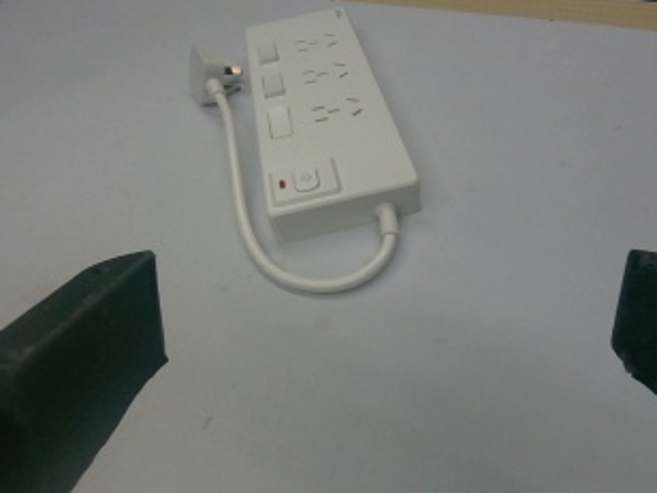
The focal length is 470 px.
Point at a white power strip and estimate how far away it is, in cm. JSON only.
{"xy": [338, 169], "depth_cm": 26.5}
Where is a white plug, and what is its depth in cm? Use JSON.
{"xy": [205, 69], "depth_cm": 33.8}
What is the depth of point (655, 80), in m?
0.317
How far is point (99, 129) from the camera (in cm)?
36.3
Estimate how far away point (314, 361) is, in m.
0.221
